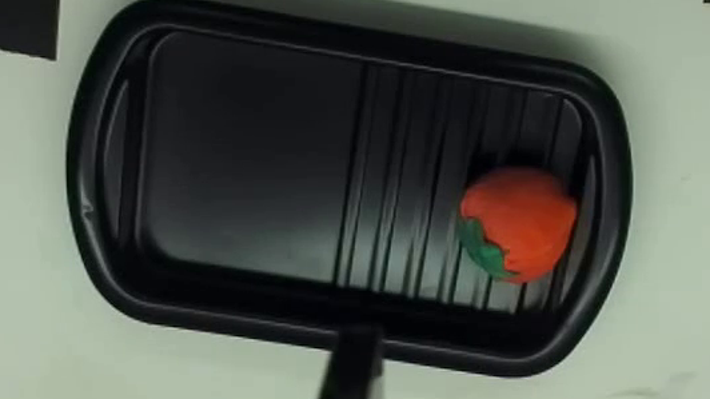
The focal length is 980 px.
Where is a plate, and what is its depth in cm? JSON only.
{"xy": [244, 156], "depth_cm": 47.4}
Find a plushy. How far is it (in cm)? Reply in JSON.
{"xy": [519, 219], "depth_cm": 42.6}
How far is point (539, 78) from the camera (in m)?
0.43
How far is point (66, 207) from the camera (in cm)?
48.5
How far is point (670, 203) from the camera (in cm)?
47.6
